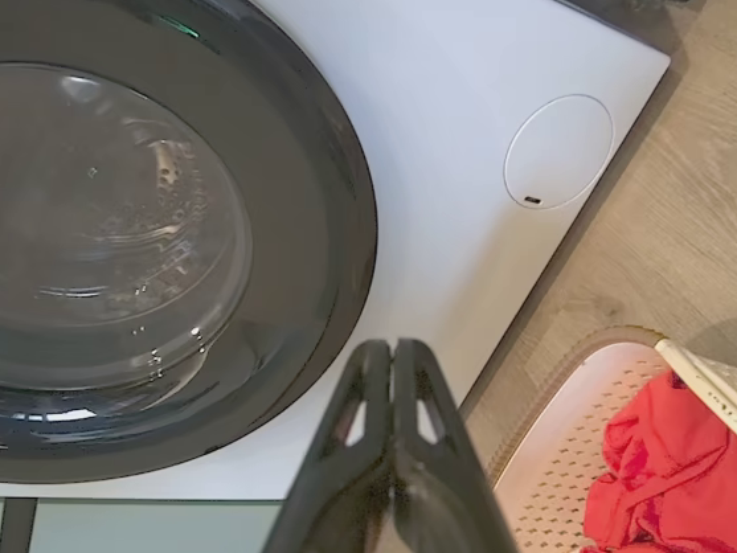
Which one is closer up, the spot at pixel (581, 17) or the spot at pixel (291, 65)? spot at pixel (291, 65)
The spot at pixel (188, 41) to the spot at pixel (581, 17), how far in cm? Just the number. 31.5
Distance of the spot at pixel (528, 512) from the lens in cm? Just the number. 54.2
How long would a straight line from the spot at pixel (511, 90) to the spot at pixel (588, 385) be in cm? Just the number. 24.7
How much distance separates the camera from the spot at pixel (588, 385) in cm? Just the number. 47.1
